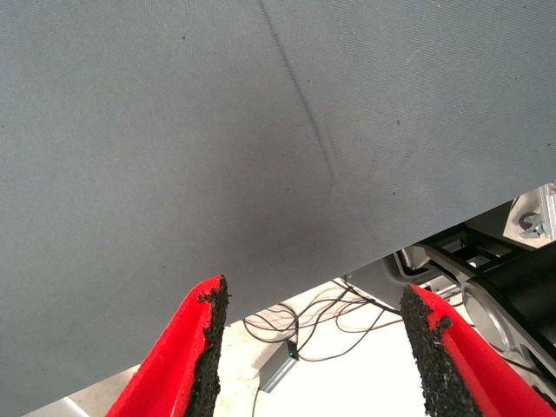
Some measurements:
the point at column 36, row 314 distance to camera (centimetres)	21.8
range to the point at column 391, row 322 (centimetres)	130.9
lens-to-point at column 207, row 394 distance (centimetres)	7.3
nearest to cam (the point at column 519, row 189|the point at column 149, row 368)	point at column 149, row 368
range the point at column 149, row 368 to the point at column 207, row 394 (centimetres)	1.6
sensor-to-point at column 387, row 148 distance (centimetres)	20.7
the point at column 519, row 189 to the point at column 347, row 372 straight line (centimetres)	133.9
